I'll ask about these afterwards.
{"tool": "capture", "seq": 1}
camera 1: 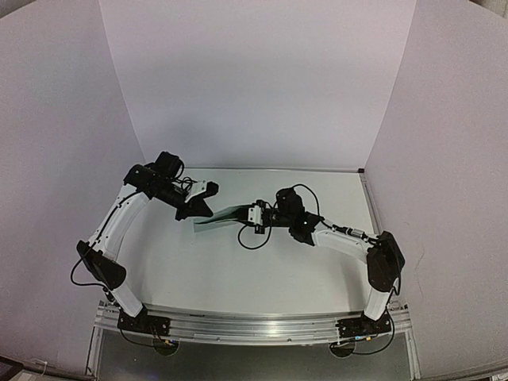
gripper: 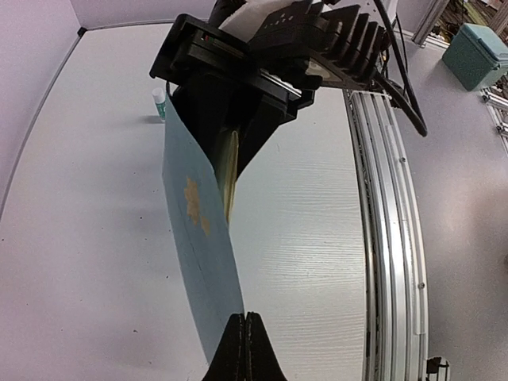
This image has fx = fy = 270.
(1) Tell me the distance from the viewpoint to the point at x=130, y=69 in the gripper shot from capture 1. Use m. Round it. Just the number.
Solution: 0.55
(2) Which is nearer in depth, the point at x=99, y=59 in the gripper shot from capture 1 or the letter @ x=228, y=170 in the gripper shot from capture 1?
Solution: letter @ x=228, y=170 in the gripper shot from capture 1
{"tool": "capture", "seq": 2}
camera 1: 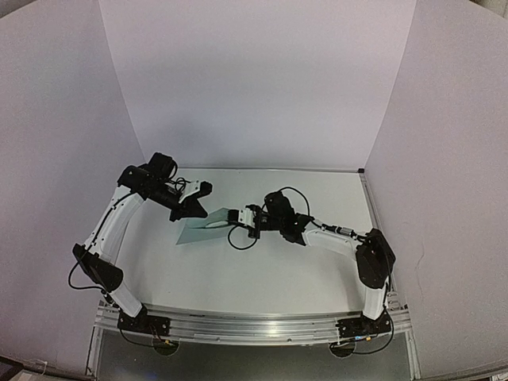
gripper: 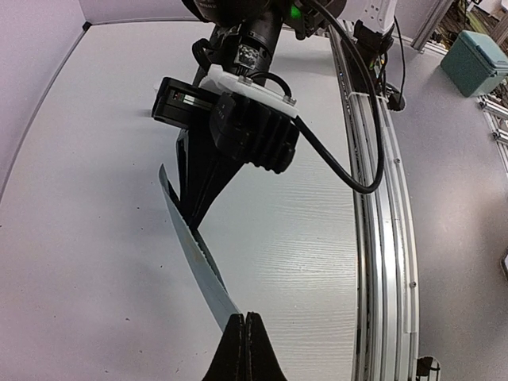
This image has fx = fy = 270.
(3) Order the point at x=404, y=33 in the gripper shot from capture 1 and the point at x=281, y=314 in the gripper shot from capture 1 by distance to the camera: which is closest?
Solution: point at x=281, y=314 in the gripper shot from capture 1
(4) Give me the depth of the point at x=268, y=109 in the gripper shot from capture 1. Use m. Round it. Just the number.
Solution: 0.16
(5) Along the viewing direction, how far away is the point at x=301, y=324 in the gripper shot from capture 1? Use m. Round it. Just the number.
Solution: 0.37
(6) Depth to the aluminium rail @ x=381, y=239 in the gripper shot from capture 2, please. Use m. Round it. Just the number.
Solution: 0.42
